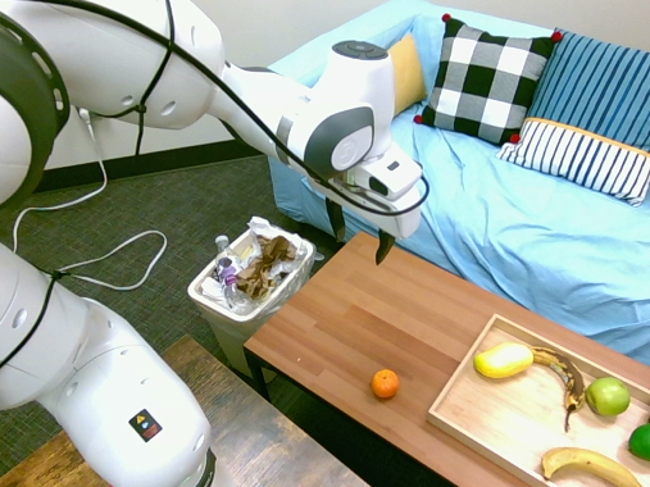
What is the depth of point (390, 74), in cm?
63.4
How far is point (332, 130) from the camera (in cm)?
59.0
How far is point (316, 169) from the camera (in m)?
0.61
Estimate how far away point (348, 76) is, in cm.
60.8
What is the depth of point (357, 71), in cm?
60.7
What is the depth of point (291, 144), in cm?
60.9
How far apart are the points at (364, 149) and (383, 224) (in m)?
0.17
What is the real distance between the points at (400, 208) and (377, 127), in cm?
13.0
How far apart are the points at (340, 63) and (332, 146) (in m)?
0.11
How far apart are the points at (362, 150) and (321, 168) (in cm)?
6.0
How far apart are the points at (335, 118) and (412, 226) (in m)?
0.22
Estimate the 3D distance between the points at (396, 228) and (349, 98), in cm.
22.3
